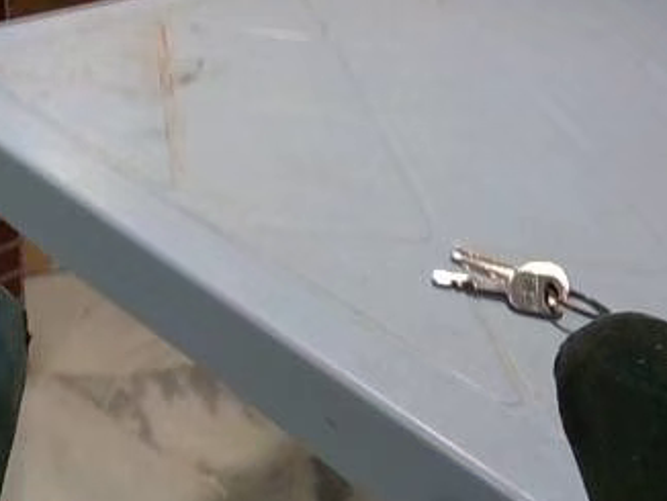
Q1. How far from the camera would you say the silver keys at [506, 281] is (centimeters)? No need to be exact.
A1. 33 cm

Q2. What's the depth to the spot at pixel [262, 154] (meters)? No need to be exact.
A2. 0.39 m

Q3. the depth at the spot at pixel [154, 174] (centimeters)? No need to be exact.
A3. 36 cm

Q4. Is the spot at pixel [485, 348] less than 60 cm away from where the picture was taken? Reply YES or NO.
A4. YES

